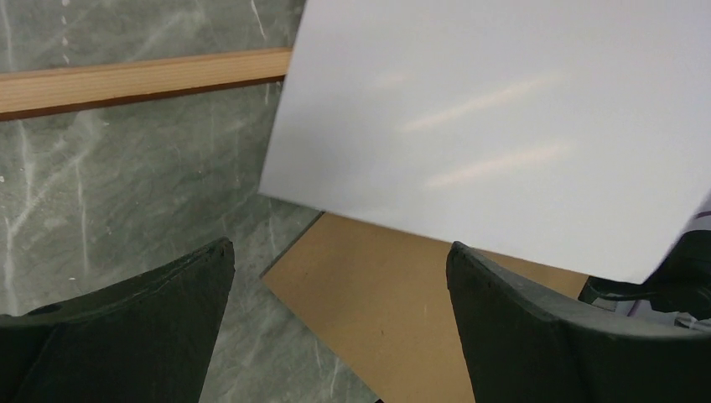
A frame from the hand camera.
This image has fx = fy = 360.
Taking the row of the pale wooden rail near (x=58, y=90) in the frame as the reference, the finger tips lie below it.
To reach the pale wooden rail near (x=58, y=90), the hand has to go left.
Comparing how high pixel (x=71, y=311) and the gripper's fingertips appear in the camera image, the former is lower.
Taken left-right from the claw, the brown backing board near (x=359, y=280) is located 0.9cm to the right.
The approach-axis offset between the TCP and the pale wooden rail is 6.9cm.
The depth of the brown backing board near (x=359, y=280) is 28.1cm.
